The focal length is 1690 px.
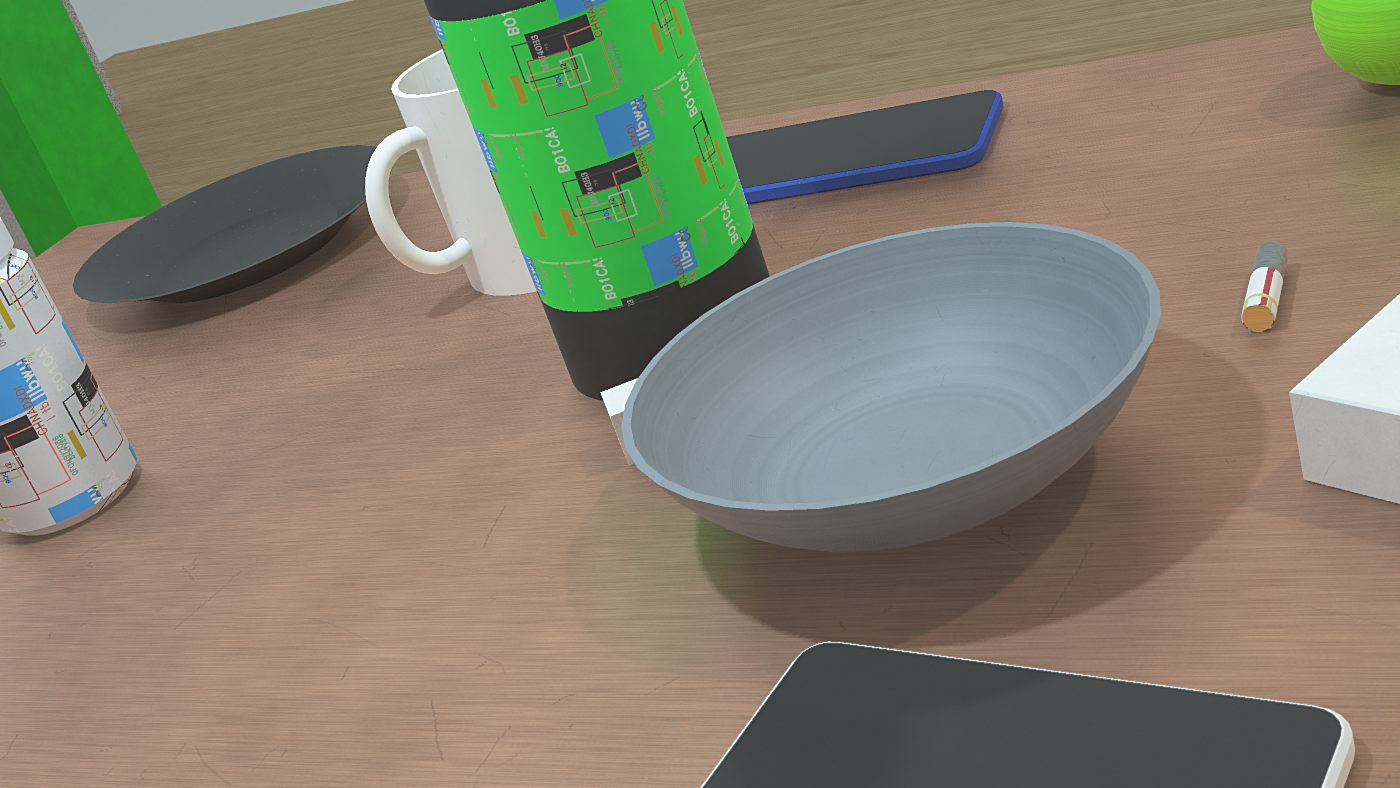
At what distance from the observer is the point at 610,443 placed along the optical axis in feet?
2.02

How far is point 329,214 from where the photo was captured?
95.0cm

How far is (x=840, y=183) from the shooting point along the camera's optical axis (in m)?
0.76

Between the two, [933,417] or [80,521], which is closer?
[933,417]

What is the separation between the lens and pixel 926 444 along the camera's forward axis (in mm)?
541

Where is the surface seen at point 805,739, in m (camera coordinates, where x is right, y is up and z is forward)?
(0.027, -0.088, 0.428)

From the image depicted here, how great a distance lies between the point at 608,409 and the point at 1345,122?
315 mm

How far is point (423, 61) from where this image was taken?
2.581 ft

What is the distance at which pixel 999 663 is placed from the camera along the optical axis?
44.3cm

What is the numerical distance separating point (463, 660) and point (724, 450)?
108mm

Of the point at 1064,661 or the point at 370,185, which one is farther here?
the point at 370,185

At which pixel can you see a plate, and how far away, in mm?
(231,231), 979 mm

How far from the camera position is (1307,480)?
47.0cm

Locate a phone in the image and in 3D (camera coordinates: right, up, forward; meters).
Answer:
[866,147], at (0.076, 0.113, 0.774)

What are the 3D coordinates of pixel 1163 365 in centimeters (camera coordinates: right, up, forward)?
(15.0, 0.9, 54.7)

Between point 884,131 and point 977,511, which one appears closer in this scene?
point 977,511

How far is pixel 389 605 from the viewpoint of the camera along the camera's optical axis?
22.22 inches

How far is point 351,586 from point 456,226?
234 millimetres

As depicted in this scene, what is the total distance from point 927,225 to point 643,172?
153mm
